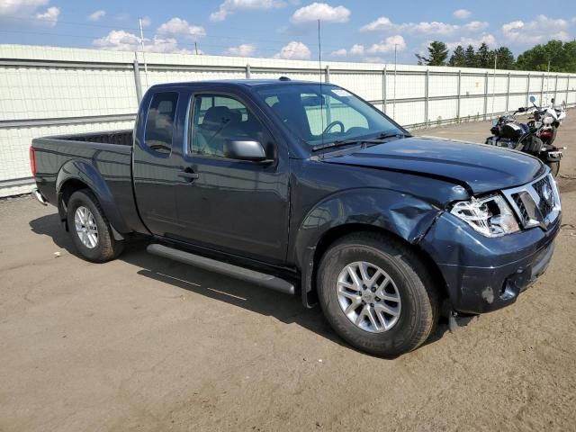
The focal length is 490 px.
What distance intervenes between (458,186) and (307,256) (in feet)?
3.75

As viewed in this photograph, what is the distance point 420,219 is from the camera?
2.93m

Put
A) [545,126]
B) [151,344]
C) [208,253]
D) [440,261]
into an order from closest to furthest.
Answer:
[440,261] < [151,344] < [208,253] < [545,126]

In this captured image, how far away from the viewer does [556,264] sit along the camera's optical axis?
4750 millimetres

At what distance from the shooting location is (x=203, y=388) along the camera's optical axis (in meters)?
3.08

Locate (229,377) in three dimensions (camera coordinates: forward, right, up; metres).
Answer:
(3.18, -0.38, -1.05)

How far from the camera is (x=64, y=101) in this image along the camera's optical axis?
32.2ft

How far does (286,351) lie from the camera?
3.46 metres

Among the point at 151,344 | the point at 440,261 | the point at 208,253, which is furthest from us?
the point at 208,253

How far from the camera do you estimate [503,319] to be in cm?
371

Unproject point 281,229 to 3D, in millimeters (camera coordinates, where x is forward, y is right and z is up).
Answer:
(3658, -50, -104)

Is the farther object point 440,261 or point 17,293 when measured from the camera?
point 17,293

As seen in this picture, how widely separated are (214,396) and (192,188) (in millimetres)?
1812

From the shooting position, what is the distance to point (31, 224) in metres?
7.52

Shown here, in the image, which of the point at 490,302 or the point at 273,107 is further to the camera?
the point at 273,107

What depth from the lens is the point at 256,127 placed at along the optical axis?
12.5ft

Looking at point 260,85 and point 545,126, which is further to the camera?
point 545,126

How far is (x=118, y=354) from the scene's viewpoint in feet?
11.6

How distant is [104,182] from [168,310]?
5.44ft

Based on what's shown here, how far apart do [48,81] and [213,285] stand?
23.1ft

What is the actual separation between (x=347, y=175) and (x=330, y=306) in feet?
3.04

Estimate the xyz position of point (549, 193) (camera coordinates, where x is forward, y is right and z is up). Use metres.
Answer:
(3.52, 1.87, 0.16)

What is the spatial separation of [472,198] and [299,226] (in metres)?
1.20
